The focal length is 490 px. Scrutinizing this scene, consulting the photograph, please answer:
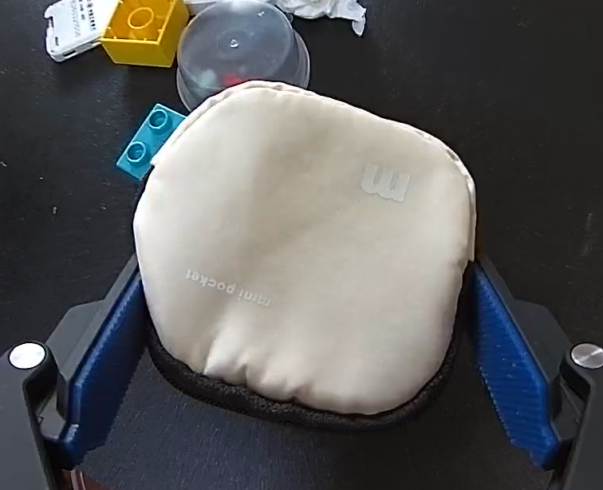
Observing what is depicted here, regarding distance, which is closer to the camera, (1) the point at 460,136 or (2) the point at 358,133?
(2) the point at 358,133

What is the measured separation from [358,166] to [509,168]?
0.108 meters

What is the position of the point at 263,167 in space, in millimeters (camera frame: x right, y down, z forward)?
(-9, -18, 114)

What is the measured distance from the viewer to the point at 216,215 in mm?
111

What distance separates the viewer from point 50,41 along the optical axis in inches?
8.48

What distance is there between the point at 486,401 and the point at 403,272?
9.8 centimetres

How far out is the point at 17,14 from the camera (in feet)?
0.770

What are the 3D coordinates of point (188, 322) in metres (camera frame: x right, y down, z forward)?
(-0.025, 0.018, 0.106)

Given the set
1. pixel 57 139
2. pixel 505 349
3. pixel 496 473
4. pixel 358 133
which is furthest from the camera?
pixel 57 139

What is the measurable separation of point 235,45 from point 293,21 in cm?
4.5

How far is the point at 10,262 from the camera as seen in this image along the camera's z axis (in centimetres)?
19.7

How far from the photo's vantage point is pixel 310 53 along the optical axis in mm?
211

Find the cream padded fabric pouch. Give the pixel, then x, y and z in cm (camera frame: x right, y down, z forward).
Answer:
(305, 255), at (0.1, 0.2, 10.9)

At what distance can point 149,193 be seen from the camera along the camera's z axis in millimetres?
115

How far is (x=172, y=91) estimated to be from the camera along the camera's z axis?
0.695 ft

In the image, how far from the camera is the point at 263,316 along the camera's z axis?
0.349ft
